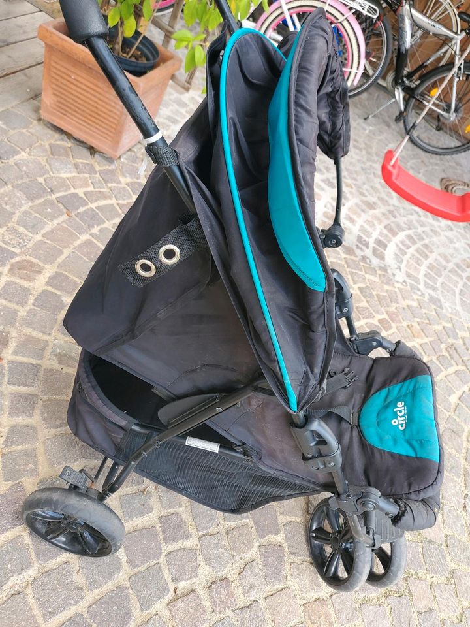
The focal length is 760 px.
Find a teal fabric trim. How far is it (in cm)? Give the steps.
Location: (241, 216)
Edges: (230, 38), (293, 409)
Apparent size = sqrt((293 - 230)^2 + (409 - 38)^2) = 376 px
Physical size: about 53.8 cm
Distance = focal length * physical size / apparent size = 760 * 53.8 / 376 = 108.7 cm
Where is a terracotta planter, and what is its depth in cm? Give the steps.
Location: (94, 93)
Edges: (44, 65), (154, 116)
Apparent size = sqrt((154 - 44)^2 + (116 - 65)^2) = 121 px
Physical size: about 35.3 cm
Distance = focal length * physical size / apparent size = 760 * 35.3 / 121 = 221.7 cm
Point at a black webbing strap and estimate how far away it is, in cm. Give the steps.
Location: (165, 253)
Edges: (128, 278), (202, 229)
Apparent size = sqrt((202 - 128)^2 + (278 - 229)^2) = 89 px
Physical size: about 13.0 cm
Distance = focal length * physical size / apparent size = 760 * 13.0 / 89 = 111.0 cm
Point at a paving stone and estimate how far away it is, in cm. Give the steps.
Location: (57, 591)
Edges: (40, 612), (72, 570)
Apparent size = sqrt((72 - 40)^2 + (612 - 570)^2) = 53 px
Physical size: about 10.1 cm
Distance = focal length * physical size / apparent size = 760 * 10.1 / 53 = 144.8 cm
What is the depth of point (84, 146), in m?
2.357
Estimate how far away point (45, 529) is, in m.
1.471
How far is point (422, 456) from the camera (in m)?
1.446
